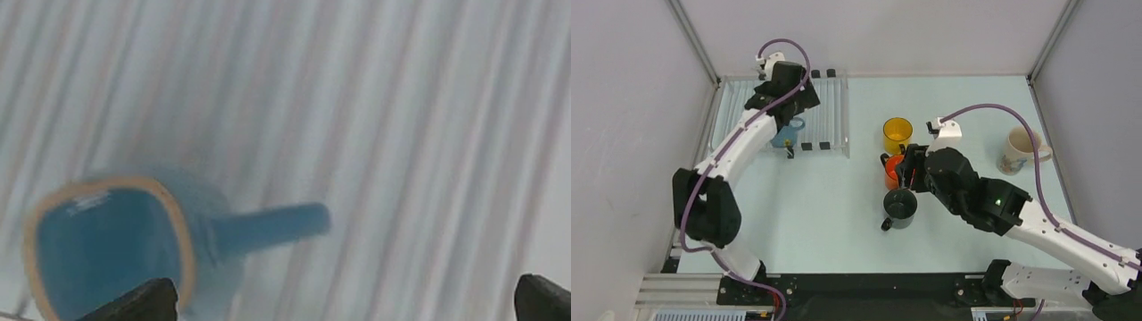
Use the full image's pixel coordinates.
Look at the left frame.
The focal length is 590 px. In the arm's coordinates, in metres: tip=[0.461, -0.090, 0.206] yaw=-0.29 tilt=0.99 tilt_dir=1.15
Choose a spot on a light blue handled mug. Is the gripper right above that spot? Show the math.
Light blue handled mug: at (116, 249)
Where the gripper would land: (287, 283)
Error right in the picture ≈ -0.064 m
Error up in the picture ≈ 0.012 m
Picture right, in the arm's axes = (cos(yaw), sin(yaw)) = (cos(-0.29), sin(-0.29)) = (0.958, -0.286)
Picture up, in the arm's axes = (-sin(yaw), cos(yaw)) = (0.286, 0.958)
Move = error right × picture right + error up × picture up = -0.064 × (0.958, -0.286) + 0.012 × (0.286, 0.958) = (-0.058, 0.030) m
New position = tip + move = (0.461, -0.090) + (-0.058, 0.030) = (0.403, -0.060) m
Length of the move = √((-0.058)² + 0.030²) = 0.065 m
Lined up (within 0.02 m)? 0.065 ≥ 0.02, so no
